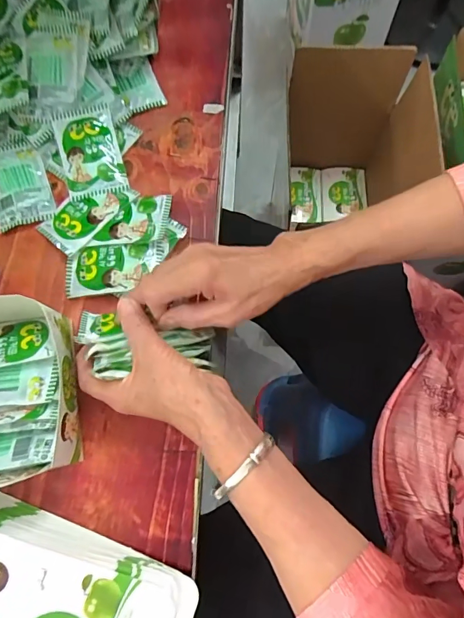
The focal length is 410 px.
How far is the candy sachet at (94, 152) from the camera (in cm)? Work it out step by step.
Edges: (79, 110), (99, 192)
Actual span ≈ 9.8 cm
Apparent span = √((99 − 79)² + (192 − 110)²) = 84 px
Depth = focal length × actual span / apparent span = 410 × 9.8 / 84 = 47.8 cm
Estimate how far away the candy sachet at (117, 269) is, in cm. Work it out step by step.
Edges: (66, 263), (169, 253)
Actual span ≈ 11.0 cm
Apparent span = √((169 − 66)² + (263 − 253)²) = 103 px
Depth = focal length × actual span / apparent span = 410 × 11.0 / 103 = 43.8 cm
